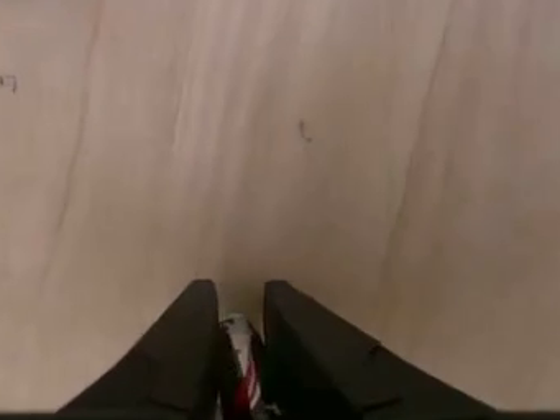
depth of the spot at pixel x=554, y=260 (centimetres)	10.9
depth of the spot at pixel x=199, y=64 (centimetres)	10.2
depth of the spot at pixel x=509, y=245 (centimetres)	10.8
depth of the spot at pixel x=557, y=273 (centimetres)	10.9
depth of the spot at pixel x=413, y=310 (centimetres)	11.0
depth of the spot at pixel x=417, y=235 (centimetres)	10.8
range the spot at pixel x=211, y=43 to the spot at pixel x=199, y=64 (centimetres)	0.5
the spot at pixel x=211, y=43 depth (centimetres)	10.2
